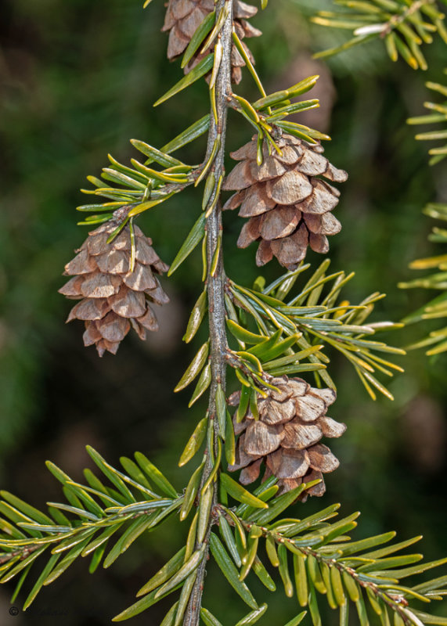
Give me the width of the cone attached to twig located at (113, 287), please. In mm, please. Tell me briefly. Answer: Close to 16 mm.
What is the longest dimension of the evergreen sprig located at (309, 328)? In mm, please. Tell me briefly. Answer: Estimated 30 mm.
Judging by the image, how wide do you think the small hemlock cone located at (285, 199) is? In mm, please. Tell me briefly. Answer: Looks like 20 mm.
